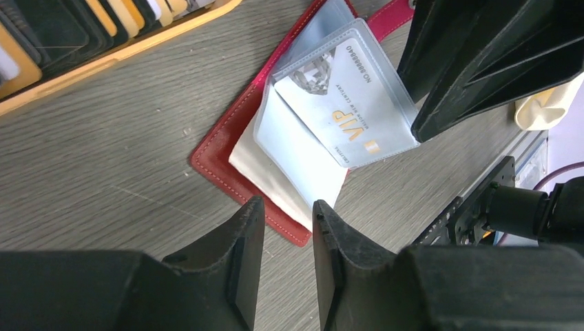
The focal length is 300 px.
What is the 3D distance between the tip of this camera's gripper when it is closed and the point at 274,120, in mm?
51

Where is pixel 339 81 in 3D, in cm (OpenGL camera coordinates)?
(2.6, 4.8, -16.6)

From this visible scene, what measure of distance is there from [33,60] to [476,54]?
171 mm

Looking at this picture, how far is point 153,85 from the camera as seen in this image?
144 millimetres

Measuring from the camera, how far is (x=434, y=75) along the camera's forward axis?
0.173 meters

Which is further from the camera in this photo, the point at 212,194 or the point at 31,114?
the point at 212,194

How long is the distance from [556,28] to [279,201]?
6.37 inches

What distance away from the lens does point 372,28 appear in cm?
23.0

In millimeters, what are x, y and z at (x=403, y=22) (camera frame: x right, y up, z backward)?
(89, 114, -233)

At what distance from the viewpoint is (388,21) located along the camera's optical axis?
0.231 metres

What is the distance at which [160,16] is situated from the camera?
0.402ft

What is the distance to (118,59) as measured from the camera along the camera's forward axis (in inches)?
3.82

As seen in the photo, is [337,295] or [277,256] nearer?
[337,295]

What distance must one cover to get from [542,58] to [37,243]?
0.249 metres

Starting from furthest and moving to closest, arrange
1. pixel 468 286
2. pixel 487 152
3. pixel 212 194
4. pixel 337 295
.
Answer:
pixel 487 152 → pixel 212 194 → pixel 337 295 → pixel 468 286

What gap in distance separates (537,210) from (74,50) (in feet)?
1.501

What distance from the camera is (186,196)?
0.161m

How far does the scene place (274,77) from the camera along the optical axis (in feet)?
0.575

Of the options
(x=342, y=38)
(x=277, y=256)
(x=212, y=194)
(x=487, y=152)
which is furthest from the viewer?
(x=487, y=152)

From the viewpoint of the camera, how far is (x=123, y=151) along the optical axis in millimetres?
140

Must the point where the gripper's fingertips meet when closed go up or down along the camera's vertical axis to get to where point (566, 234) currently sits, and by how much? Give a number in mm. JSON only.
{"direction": "down", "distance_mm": 56}

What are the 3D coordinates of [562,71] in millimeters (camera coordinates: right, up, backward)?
(132, 47, -143)

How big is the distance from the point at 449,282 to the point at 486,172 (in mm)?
465

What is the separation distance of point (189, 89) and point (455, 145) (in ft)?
1.030

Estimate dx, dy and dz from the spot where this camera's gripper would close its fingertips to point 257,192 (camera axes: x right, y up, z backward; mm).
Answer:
(-19, 2, -33)

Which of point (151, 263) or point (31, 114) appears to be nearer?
point (151, 263)

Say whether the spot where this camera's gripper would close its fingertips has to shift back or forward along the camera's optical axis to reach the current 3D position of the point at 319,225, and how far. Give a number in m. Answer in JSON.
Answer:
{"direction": "back", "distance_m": 0.047}
